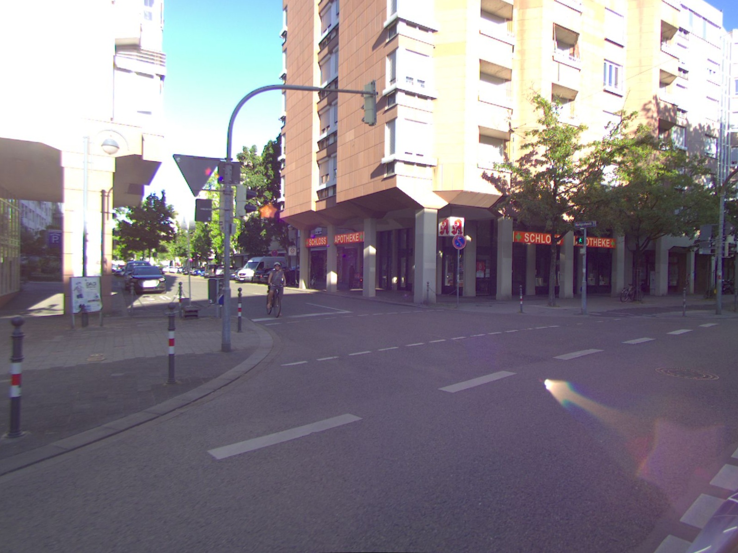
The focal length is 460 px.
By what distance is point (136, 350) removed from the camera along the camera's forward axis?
26.7 feet

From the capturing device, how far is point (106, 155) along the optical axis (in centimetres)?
1438

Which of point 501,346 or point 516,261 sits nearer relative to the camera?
point 501,346

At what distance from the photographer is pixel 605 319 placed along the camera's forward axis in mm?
14646

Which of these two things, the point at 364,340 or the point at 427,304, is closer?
the point at 364,340

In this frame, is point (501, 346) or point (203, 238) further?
point (203, 238)

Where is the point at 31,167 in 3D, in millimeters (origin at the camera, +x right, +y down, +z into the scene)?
(-12759, -3968, 17450)

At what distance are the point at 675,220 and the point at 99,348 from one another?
77.9 feet

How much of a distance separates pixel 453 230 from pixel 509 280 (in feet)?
12.6

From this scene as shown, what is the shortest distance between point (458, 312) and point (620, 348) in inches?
310

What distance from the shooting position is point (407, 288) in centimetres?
3117

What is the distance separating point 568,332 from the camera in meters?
11.0

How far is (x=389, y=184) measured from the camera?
66.3 ft

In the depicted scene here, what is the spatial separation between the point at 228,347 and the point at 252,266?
39080 mm

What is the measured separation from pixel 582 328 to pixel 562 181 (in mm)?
9348

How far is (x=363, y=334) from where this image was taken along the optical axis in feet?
34.6

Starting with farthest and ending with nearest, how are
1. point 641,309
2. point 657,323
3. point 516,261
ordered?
1. point 516,261
2. point 641,309
3. point 657,323

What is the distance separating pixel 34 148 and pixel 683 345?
1838 centimetres

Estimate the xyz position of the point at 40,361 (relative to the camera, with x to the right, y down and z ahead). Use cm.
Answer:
(-517, 128, 729)

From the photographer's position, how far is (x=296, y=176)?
30.5 metres

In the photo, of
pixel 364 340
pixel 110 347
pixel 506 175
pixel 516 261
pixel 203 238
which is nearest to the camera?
pixel 110 347

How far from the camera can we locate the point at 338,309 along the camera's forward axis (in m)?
16.7

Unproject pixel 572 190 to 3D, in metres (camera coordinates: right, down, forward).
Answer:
(9.28, -3.80, 20.68)
